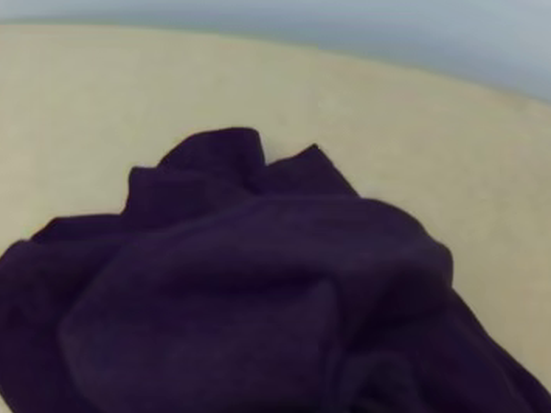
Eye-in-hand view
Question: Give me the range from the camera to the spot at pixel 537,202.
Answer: Maybe 443mm.

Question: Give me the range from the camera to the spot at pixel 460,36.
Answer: Maybe 514mm.

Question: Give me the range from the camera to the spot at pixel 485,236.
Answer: Maybe 410mm.

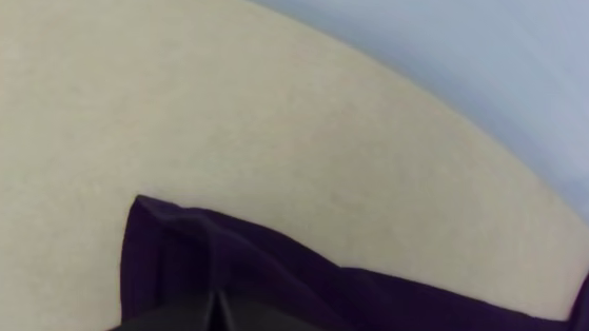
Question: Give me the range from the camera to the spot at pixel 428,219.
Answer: Maybe 265mm.

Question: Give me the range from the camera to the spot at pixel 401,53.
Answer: Maybe 322mm.

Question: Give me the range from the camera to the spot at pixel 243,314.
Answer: Maybe 75mm.

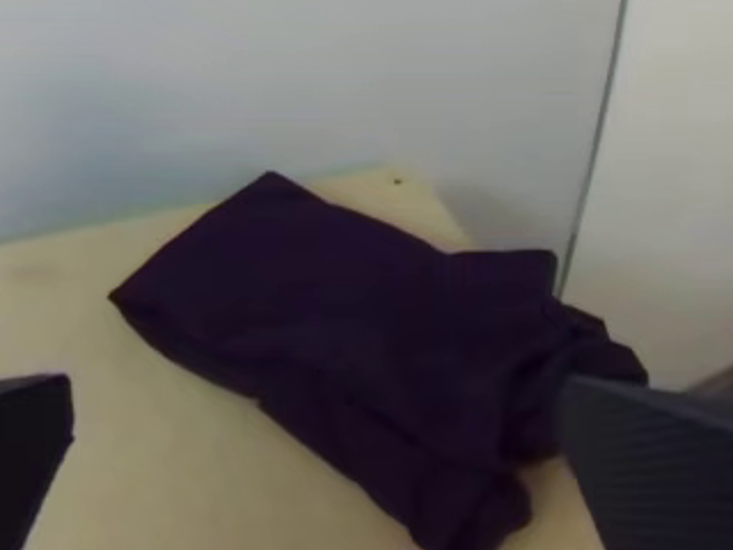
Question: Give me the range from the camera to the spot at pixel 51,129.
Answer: Maybe 570mm.

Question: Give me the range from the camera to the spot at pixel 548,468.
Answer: Maybe 429mm.

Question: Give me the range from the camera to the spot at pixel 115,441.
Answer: Maybe 433mm.

